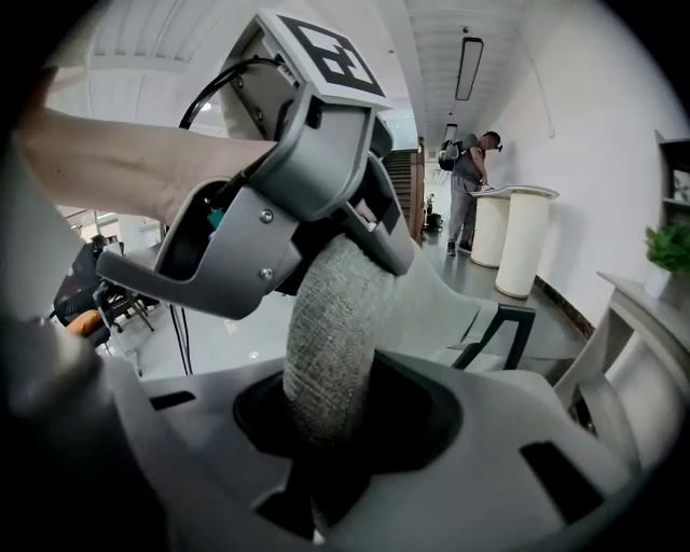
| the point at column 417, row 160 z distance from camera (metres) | 1.8 |
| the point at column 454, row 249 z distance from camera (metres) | 1.8 |
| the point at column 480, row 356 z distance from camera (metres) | 0.5 |
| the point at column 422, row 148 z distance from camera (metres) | 3.1 |
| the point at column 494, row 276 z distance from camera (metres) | 1.2 |
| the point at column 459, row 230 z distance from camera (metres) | 1.8 |
